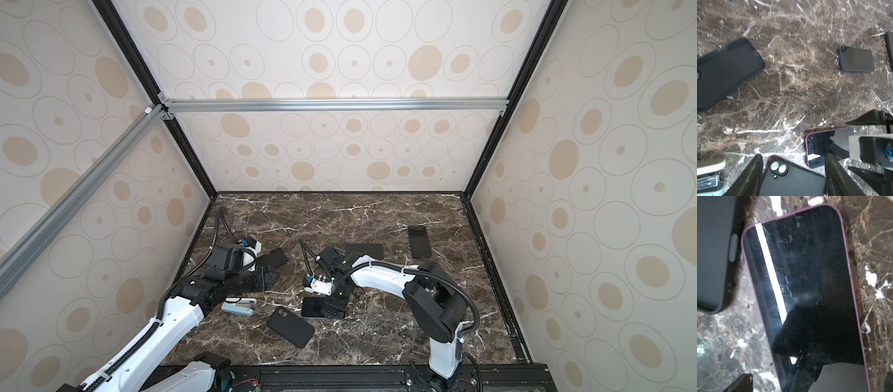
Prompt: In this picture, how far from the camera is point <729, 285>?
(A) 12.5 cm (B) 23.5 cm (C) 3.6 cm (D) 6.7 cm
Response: A

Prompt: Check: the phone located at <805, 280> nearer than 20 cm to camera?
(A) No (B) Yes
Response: B

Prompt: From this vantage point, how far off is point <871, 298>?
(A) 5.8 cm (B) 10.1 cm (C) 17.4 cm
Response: B

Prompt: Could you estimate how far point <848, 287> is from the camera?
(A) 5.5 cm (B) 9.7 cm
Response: B

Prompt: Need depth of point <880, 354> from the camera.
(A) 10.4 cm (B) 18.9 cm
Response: A

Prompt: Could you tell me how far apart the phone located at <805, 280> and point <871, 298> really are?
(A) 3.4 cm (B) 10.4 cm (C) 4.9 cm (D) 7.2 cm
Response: C

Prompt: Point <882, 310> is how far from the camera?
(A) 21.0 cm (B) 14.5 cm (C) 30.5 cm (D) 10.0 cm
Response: D

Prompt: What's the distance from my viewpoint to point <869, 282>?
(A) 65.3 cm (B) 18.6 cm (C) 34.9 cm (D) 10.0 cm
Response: D

